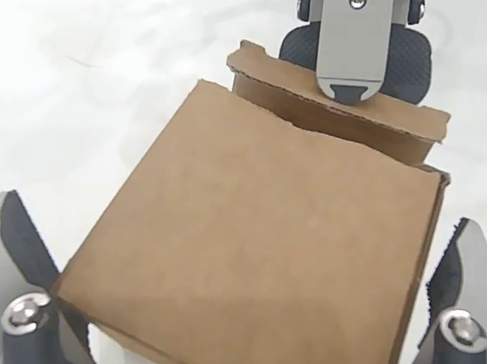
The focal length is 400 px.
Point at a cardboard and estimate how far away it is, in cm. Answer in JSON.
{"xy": [260, 255], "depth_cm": 9.7}
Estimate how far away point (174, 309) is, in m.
0.090
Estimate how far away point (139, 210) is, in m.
0.104
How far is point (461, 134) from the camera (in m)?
0.227
